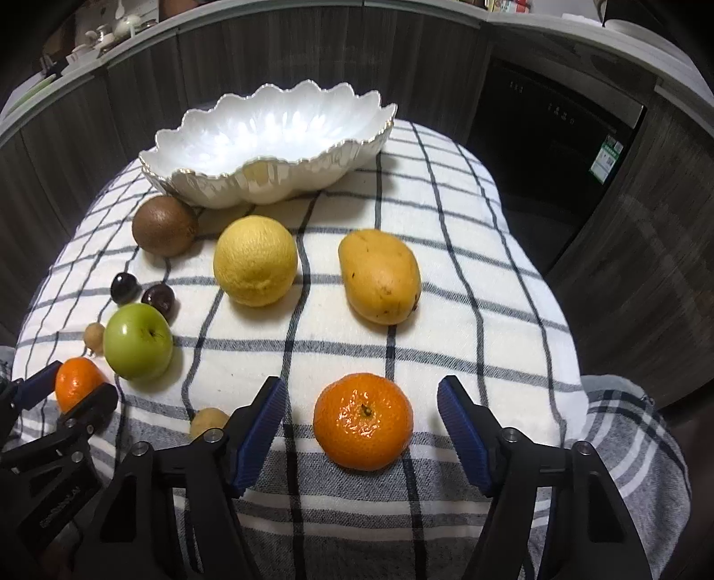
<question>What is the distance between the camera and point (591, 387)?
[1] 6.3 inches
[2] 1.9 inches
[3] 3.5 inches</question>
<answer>[1] 6.3 inches</answer>
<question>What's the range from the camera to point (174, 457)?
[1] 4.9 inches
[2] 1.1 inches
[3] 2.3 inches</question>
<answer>[3] 2.3 inches</answer>
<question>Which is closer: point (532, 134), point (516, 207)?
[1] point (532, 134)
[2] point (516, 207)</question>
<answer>[1] point (532, 134)</answer>
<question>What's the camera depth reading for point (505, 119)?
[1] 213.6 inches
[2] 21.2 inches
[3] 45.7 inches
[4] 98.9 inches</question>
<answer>[2] 21.2 inches</answer>
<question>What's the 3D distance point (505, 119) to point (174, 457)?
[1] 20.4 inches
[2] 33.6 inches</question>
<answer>[2] 33.6 inches</answer>
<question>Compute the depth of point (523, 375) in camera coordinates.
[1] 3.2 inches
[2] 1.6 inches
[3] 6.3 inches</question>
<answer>[3] 6.3 inches</answer>
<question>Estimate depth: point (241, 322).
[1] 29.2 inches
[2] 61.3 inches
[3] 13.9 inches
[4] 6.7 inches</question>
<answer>[4] 6.7 inches</answer>
